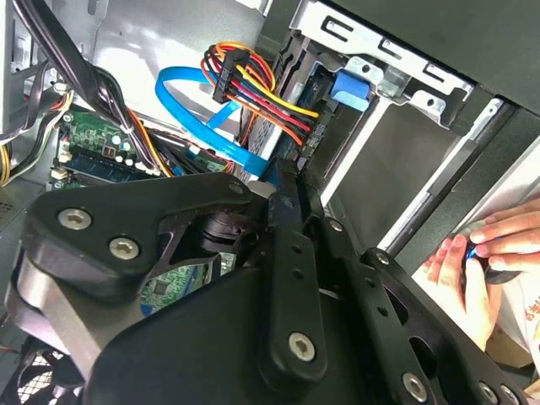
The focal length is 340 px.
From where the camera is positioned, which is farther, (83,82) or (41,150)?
(41,150)

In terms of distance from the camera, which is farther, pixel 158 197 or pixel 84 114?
pixel 84 114

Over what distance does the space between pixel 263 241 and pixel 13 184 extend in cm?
32.7

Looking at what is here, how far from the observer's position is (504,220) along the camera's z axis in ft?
1.193

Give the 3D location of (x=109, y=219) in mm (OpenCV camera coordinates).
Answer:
(-35, 4, 73)

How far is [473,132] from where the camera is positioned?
0.494 feet

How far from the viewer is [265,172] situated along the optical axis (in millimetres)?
156

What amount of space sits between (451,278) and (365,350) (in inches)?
14.74

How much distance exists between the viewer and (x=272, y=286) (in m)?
0.074

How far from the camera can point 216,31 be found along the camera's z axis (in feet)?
0.895

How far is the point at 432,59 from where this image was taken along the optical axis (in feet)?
0.430

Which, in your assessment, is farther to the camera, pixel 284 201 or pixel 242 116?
pixel 242 116

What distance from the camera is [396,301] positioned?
107 millimetres

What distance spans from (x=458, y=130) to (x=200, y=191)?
0.119 meters

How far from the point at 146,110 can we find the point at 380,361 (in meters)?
0.297

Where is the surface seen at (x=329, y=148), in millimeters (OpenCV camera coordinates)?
(30, -26, 167)

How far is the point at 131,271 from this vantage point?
65mm
